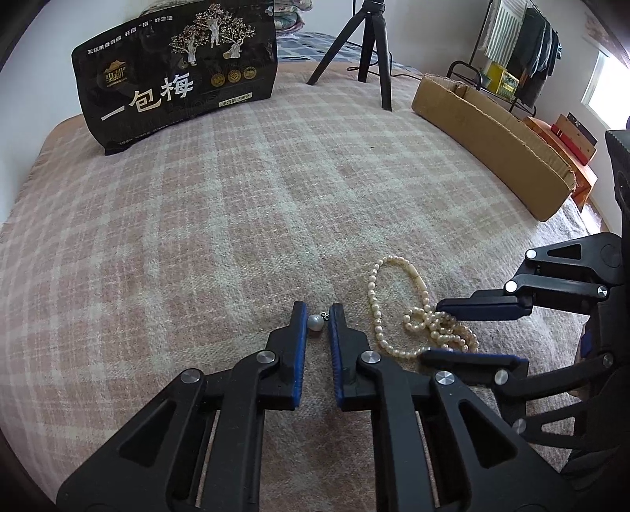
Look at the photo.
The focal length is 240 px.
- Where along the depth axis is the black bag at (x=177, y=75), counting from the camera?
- 18.0 cm
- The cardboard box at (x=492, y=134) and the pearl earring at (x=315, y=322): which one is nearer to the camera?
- The pearl earring
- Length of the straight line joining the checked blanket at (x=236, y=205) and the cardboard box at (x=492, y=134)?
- 29.1 cm
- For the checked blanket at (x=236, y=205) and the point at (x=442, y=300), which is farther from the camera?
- The checked blanket at (x=236, y=205)
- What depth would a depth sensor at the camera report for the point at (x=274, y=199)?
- 16.5 cm
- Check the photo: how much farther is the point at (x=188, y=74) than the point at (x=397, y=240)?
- 3.1 cm
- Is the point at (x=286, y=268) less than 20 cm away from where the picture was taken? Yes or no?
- Yes
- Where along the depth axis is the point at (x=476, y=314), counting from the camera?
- 11.4 cm
